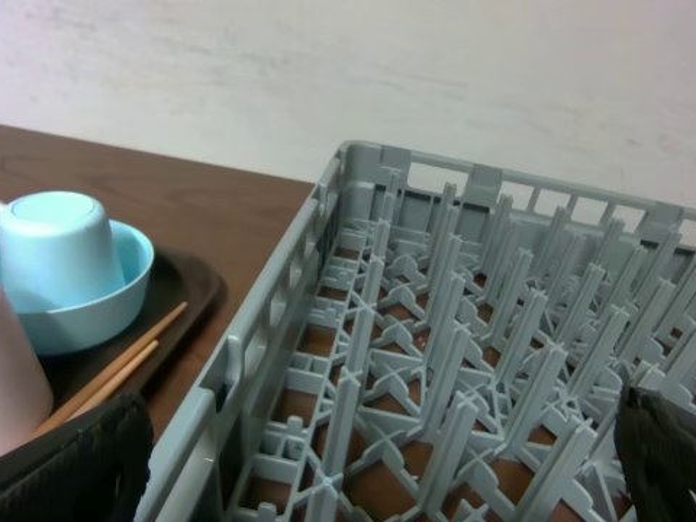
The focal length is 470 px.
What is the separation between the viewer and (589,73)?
510 millimetres

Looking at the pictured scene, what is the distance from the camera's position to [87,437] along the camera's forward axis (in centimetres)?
8.0

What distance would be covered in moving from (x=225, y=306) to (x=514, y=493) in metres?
0.242

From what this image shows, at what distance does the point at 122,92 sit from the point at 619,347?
0.612m

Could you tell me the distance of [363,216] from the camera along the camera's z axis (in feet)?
1.534

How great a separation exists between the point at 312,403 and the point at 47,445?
23.8 centimetres

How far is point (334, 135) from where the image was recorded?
0.581 meters

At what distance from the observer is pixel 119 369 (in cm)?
29.7

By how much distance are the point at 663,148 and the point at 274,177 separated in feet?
1.566

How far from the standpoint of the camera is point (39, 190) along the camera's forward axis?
50.1 centimetres

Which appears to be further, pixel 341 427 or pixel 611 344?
pixel 611 344

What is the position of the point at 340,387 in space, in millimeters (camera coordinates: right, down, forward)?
(-3, 58, 217)

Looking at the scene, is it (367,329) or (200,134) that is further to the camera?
(200,134)

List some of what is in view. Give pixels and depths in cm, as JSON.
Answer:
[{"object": "upturned light-blue cup", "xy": [51, 247], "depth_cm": 27.8}]

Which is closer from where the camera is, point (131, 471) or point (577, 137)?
point (131, 471)

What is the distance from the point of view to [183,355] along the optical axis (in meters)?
0.326

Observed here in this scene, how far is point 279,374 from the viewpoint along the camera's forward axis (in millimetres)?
291

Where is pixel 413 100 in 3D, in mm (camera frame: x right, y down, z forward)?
(78, -189, 548)
